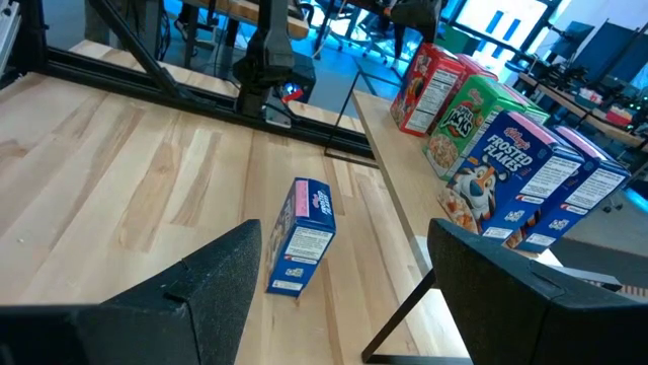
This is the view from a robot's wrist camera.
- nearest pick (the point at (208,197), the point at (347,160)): The point at (208,197)
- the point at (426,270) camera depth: 286 mm
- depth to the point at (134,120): 543 mm
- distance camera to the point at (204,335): 65 mm
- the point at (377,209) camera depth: 586 mm
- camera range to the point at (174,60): 2248 mm
